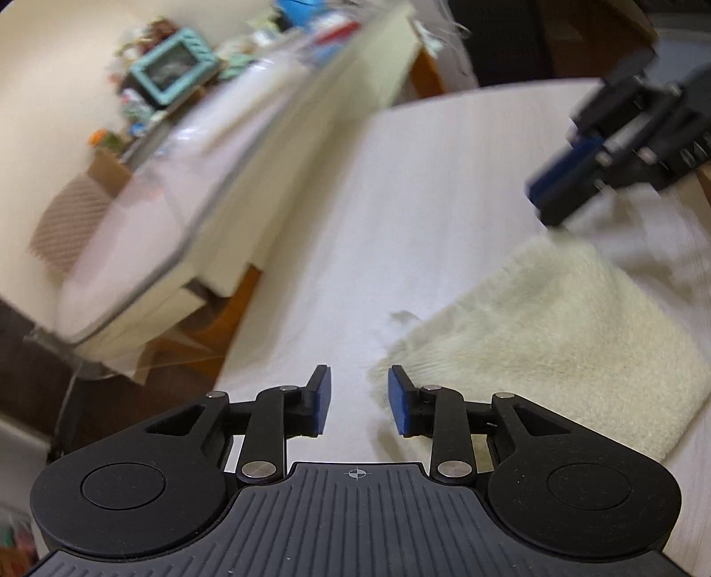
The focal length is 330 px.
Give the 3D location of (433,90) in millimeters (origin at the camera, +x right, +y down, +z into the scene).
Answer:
(242, -640, 890)

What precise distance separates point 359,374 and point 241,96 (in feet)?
1.19

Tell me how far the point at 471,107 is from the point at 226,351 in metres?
0.37

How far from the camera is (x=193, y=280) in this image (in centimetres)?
25.3

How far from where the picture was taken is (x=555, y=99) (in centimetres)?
25.0

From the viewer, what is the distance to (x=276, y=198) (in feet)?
1.04

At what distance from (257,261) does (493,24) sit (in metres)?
1.03

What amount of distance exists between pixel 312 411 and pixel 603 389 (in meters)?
0.13

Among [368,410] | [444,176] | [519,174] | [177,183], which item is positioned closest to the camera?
[368,410]

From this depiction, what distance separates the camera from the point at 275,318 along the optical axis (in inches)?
10.80

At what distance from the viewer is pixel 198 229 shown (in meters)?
0.24

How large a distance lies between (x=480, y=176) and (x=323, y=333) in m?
0.18

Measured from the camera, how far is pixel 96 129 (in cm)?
112.6

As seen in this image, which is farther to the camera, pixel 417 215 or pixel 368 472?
pixel 417 215

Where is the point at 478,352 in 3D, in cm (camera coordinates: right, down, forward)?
(6.0, 2.9, 15.3)

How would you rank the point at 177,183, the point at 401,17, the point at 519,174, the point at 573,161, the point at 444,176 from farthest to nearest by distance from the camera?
1. the point at 401,17
2. the point at 177,183
3. the point at 444,176
4. the point at 519,174
5. the point at 573,161

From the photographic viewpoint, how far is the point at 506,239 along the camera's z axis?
0.673 feet

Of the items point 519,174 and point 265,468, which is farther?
point 519,174

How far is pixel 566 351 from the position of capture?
13.5 cm

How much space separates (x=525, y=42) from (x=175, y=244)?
1.12m

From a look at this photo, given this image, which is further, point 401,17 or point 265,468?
point 401,17

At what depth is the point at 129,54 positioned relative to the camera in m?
1.00

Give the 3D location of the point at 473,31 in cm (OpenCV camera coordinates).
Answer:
(36.8, -82.1, 75.2)
